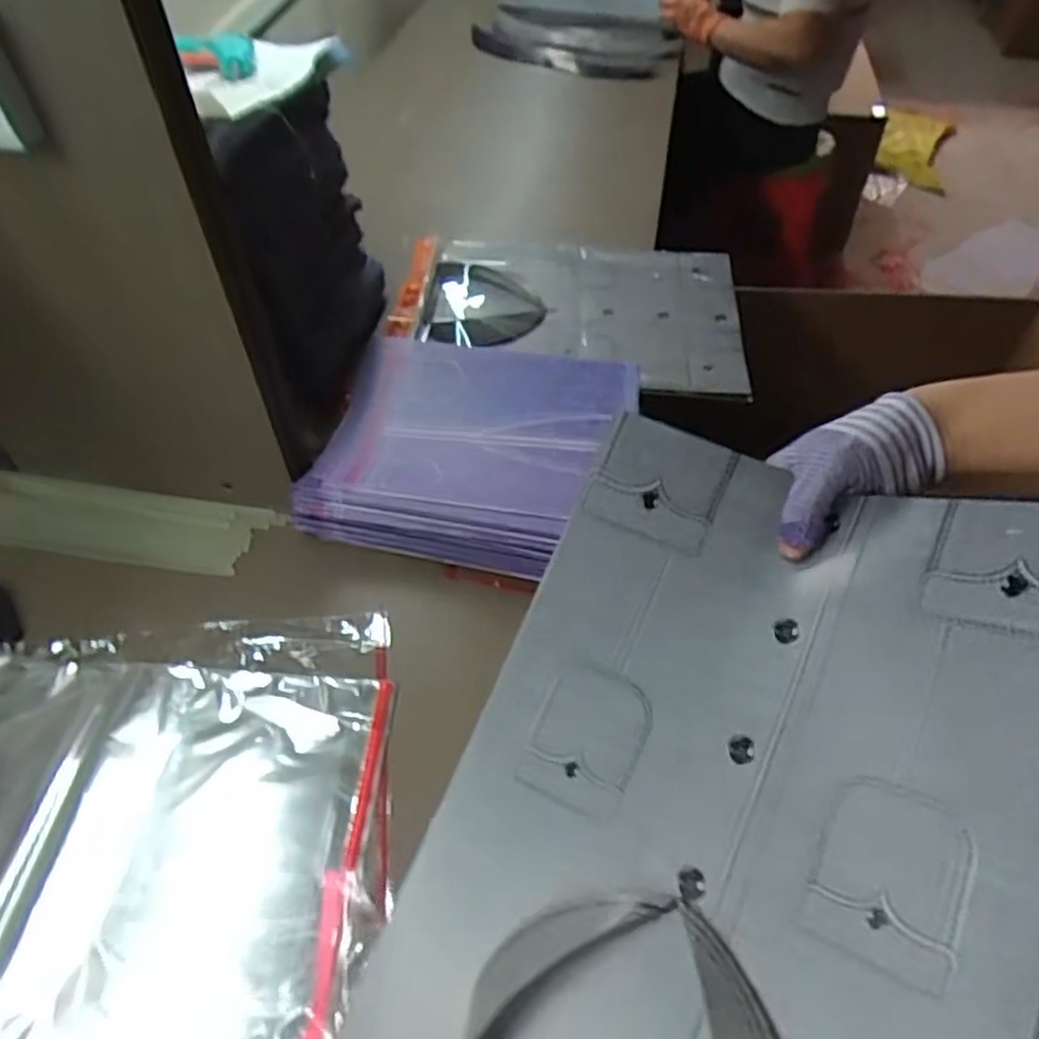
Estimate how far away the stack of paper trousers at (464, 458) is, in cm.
72.3
